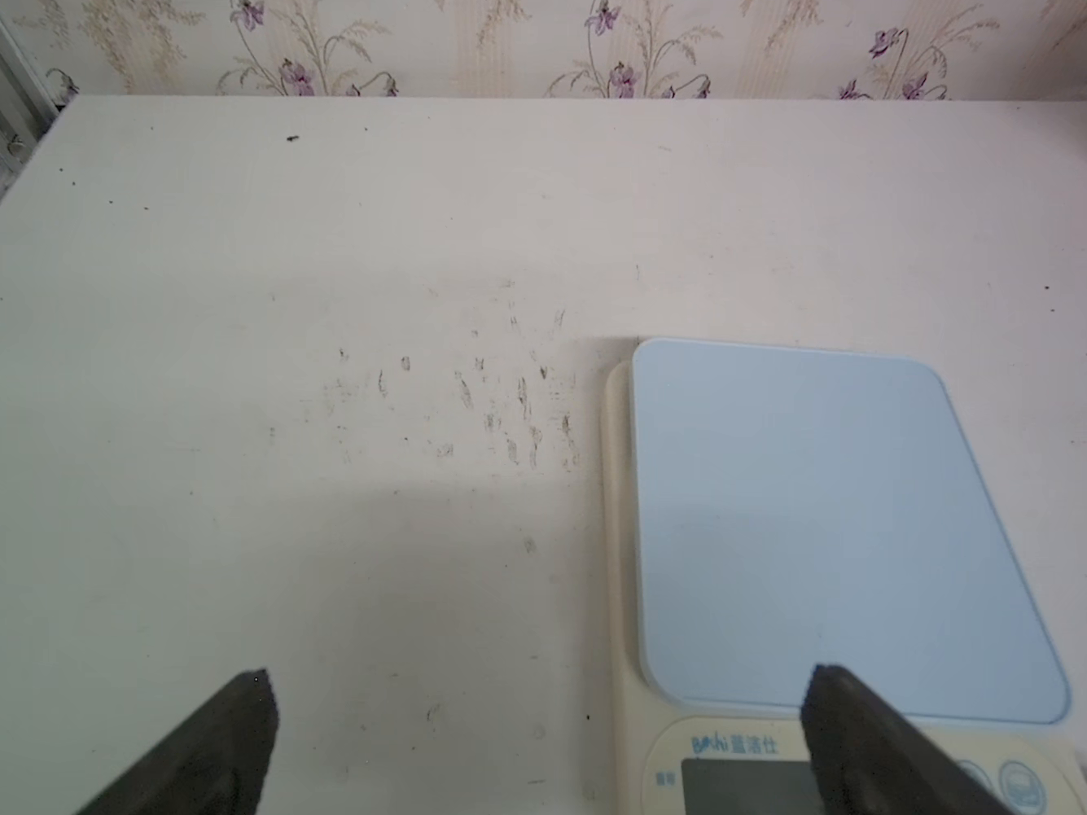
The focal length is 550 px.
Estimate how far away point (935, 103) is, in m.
0.410
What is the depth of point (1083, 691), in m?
0.189
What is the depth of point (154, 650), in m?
0.184
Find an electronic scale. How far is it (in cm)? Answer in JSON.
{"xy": [778, 457], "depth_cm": 19.6}
